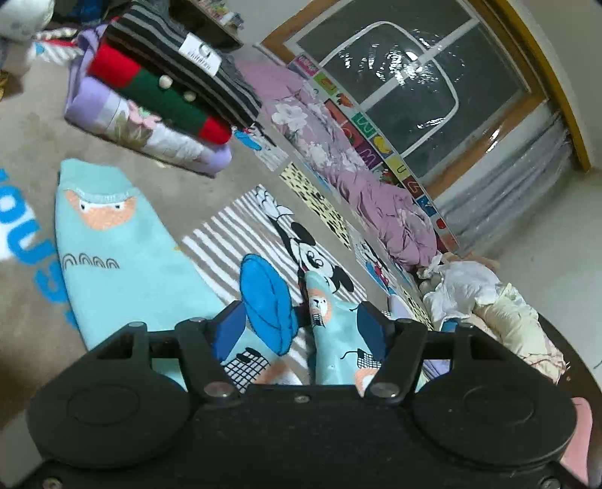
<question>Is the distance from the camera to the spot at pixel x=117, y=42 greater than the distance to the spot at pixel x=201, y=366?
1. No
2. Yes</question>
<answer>2</answer>
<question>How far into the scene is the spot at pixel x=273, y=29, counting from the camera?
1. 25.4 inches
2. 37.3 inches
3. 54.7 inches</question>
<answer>3</answer>
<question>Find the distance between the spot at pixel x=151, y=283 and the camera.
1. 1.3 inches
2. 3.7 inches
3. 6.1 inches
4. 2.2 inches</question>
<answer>3</answer>
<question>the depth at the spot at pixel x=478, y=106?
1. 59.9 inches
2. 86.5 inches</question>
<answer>1</answer>
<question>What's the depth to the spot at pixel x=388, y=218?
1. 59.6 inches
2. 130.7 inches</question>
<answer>1</answer>
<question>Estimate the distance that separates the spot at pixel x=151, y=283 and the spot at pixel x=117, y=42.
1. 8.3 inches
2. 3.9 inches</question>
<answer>1</answer>
